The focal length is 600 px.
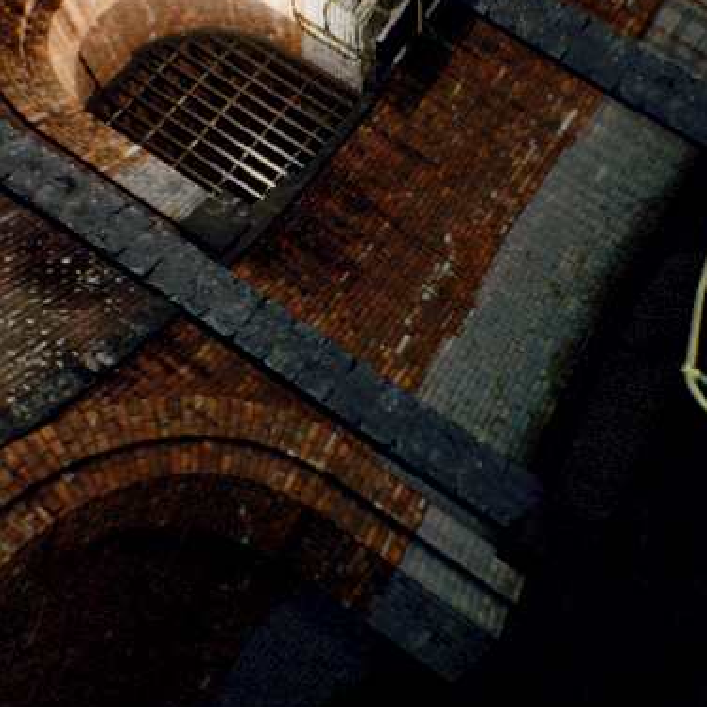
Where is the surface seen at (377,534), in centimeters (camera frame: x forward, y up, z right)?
(590, -164, 25)

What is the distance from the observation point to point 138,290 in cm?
652

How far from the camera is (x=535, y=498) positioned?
627cm

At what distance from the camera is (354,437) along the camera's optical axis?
20.7 ft

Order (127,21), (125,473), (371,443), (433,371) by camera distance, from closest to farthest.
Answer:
1. (125,473)
2. (371,443)
3. (433,371)
4. (127,21)

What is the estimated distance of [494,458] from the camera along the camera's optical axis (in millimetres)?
6366

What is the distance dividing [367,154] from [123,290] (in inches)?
135

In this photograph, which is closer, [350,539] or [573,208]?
[350,539]

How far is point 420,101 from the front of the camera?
769cm

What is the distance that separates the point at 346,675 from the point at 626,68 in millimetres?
8330

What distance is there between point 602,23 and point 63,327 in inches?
291

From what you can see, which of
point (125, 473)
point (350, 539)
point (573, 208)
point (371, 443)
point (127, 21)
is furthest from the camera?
point (127, 21)

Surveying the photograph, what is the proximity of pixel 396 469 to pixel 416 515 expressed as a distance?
1.68 ft

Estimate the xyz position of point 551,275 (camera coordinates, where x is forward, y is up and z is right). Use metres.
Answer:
(7.41, 1.01, 2.51)

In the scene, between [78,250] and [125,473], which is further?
[78,250]

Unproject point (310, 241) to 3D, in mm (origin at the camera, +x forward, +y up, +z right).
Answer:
(7254, 1389, -491)

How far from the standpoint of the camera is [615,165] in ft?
24.5

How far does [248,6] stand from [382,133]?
15.1 ft

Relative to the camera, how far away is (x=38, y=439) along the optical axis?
515 centimetres

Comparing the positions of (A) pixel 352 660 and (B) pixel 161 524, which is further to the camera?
(A) pixel 352 660

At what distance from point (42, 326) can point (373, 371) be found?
326 centimetres

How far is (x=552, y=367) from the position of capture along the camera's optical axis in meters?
7.12

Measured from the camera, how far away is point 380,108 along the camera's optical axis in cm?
772
